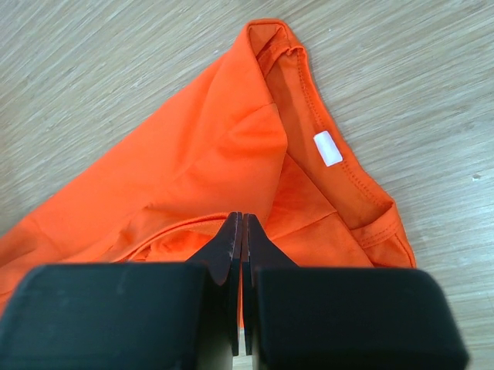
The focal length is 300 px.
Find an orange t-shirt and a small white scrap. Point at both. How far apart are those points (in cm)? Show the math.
Orange t-shirt: pixel (227, 146), depth ≈ 25.4 cm
Small white scrap: pixel (329, 153), depth ≈ 22.9 cm
Offset across the image ≈ 8.0 cm
Depth offset = 25.4 - 22.9 = 2.5 cm
Total distance = √(offset across the image² + depth offset²) = √(8.0² + 2.5²) = 8.4 cm
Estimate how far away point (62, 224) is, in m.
0.378
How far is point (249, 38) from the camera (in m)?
0.243
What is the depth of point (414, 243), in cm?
21.4
